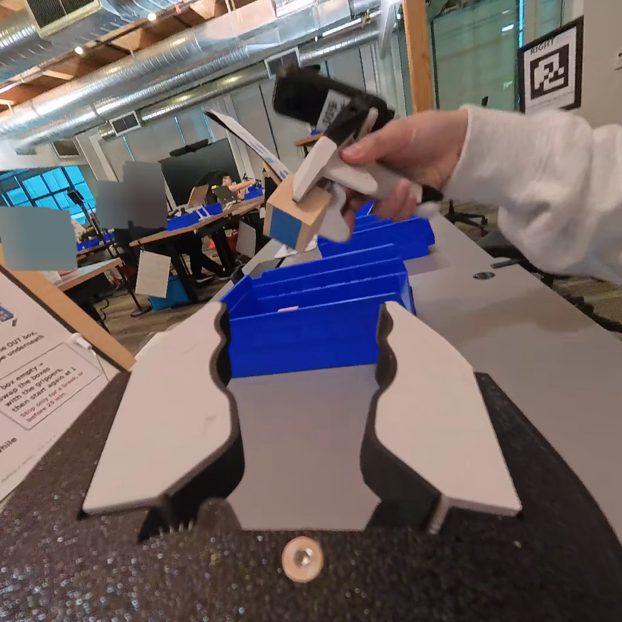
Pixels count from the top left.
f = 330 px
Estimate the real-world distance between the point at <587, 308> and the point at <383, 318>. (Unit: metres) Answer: Roughly 1.939 m.
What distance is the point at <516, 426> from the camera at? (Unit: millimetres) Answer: Roughly 74 mm.
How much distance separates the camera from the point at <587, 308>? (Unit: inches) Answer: Roughly 62.4 in.
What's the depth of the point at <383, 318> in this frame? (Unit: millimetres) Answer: Roughly 120 mm.
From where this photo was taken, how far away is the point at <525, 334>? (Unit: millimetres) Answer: Roughly 417 mm.
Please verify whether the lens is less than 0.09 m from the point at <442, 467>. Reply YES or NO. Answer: YES.
